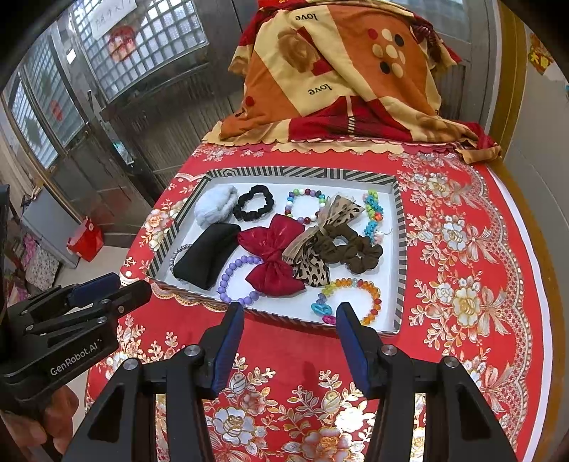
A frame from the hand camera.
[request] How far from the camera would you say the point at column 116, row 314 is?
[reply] I'd say 0.107 m.
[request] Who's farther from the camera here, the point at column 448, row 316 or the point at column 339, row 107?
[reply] the point at column 339, row 107
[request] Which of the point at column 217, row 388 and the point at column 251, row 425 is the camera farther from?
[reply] The point at column 251, row 425 sits farther back.
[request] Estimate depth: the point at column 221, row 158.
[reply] Looks like 0.466 m.
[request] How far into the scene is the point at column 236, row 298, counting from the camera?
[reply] The depth is 0.265 m.
